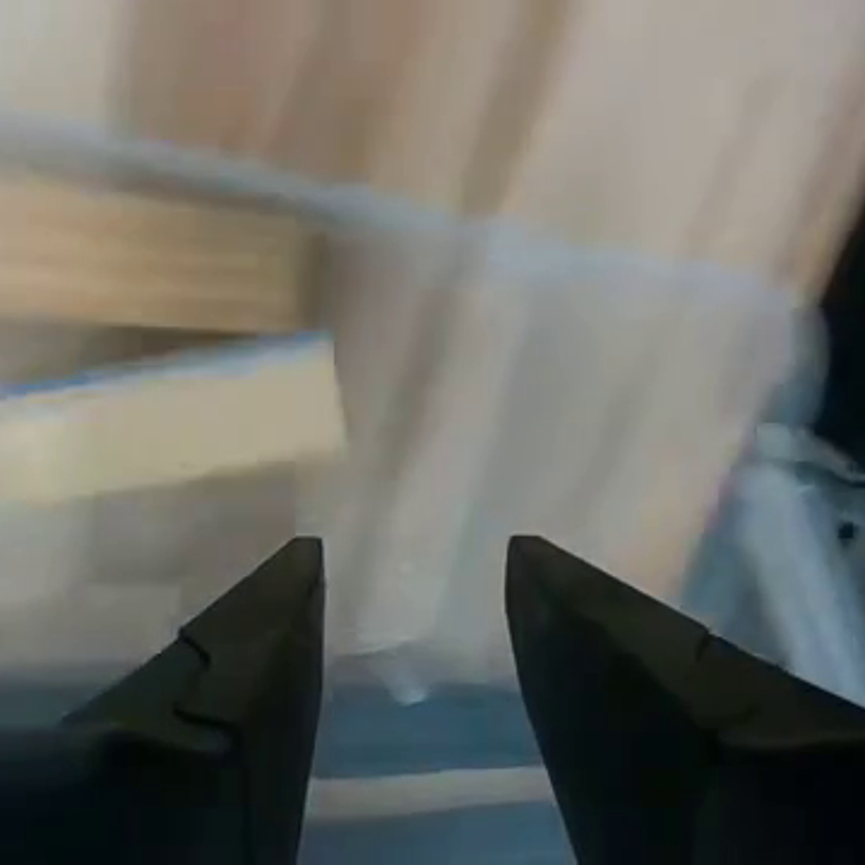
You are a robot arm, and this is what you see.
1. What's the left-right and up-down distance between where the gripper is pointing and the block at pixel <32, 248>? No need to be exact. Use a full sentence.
Relative to where the gripper currently aims, the block at pixel <32, 248> lies 70 mm to the left and 39 mm up.
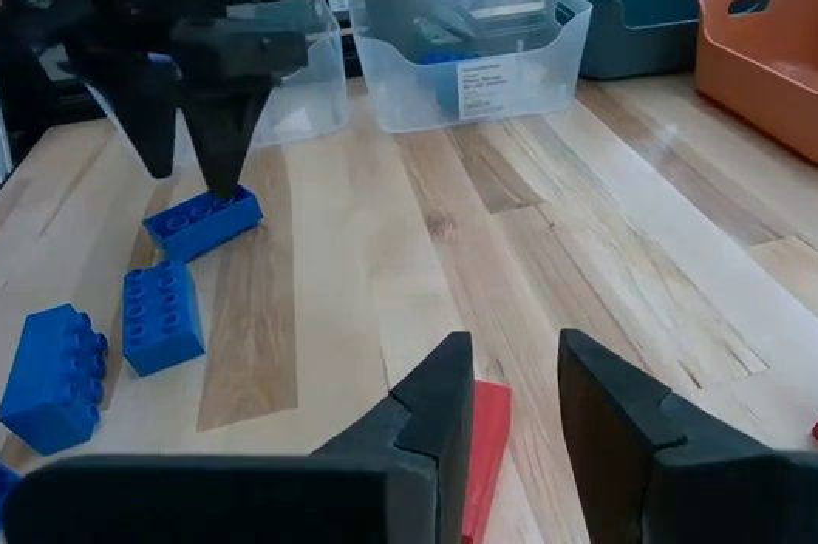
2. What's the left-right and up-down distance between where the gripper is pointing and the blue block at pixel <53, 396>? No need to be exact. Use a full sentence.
Relative to where the gripper currently aims, the blue block at pixel <53, 396> lies 183 mm to the left and 68 mm down.
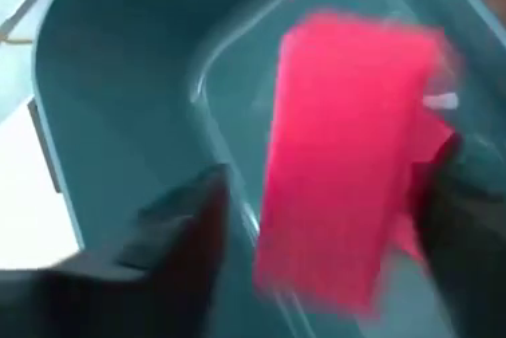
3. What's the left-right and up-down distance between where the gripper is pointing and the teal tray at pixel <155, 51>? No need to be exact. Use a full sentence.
Relative to where the gripper currently aims, the teal tray lies 67 mm to the left and 12 mm up.
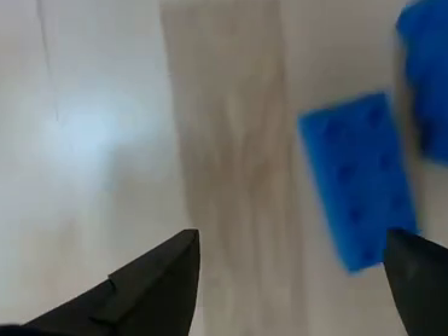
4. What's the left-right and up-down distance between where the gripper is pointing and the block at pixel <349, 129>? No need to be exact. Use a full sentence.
Relative to where the gripper currently aims, the block at pixel <349, 129> lies 24 mm to the right and 24 mm up.
